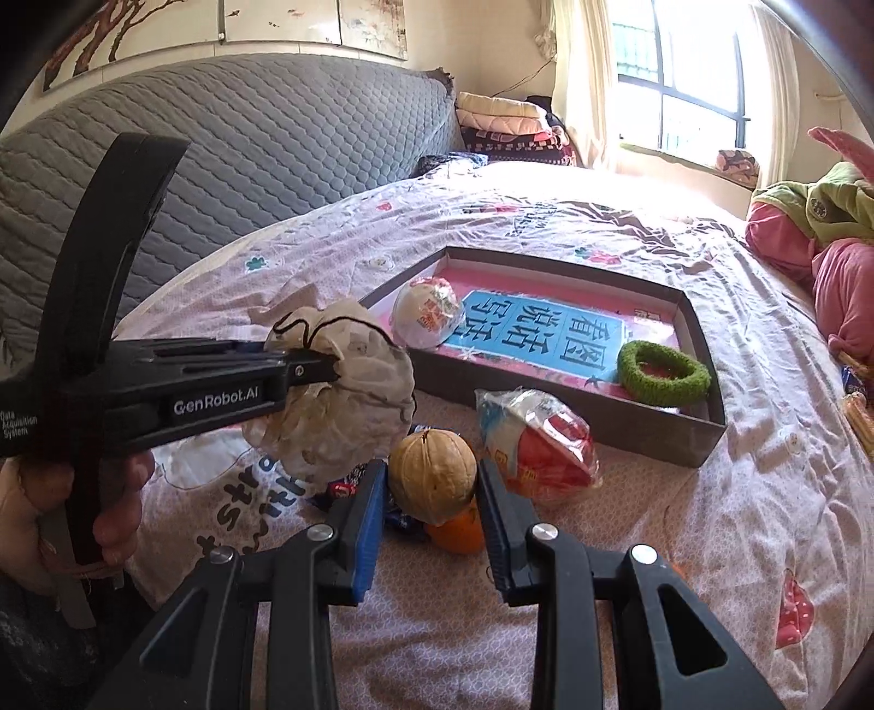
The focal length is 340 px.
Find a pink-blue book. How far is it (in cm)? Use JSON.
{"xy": [536, 333], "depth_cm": 28.4}
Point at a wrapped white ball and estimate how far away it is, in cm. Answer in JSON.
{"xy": [428, 319], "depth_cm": 25.1}
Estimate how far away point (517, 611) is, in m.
0.126
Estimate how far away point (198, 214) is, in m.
0.530
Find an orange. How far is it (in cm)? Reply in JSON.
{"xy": [456, 532], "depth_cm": 14.7}
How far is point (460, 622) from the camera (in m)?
0.124
